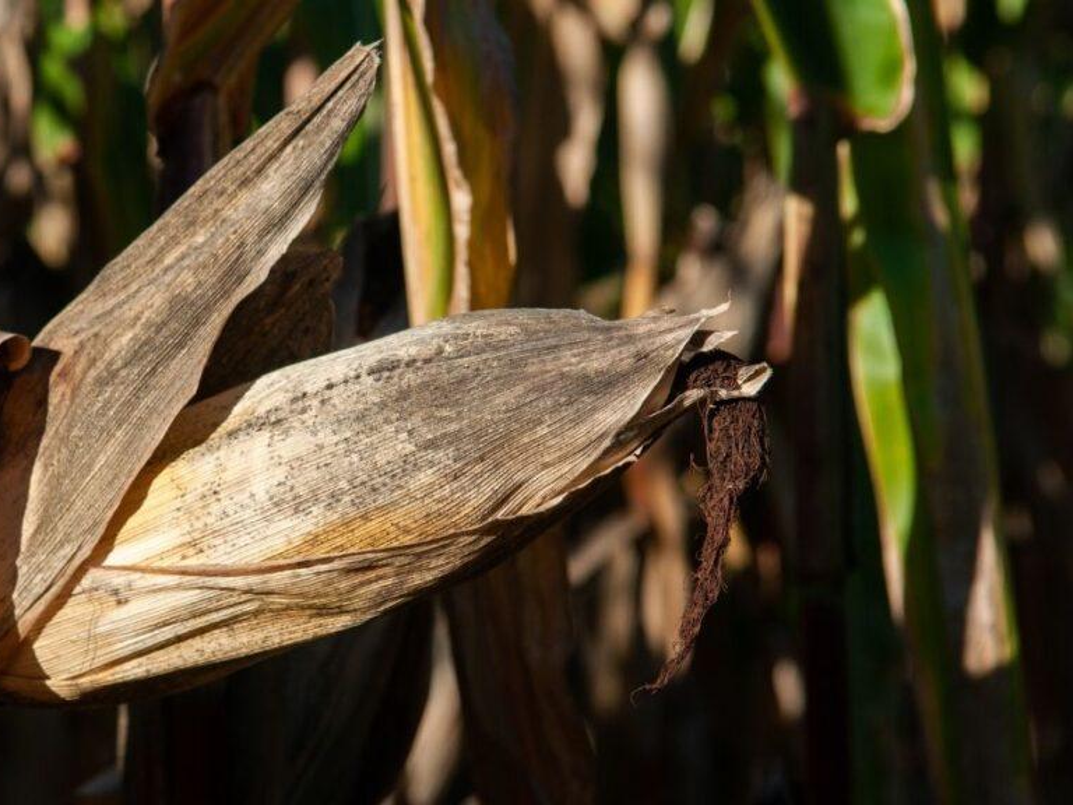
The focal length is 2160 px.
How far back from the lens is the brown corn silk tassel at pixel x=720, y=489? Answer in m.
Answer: About 0.626 m
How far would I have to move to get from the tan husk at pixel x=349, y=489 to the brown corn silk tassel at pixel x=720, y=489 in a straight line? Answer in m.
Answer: About 0.109 m
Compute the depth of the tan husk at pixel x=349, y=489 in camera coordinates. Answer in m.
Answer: About 0.605 m
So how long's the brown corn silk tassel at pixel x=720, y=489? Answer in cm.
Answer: About 9.7 cm
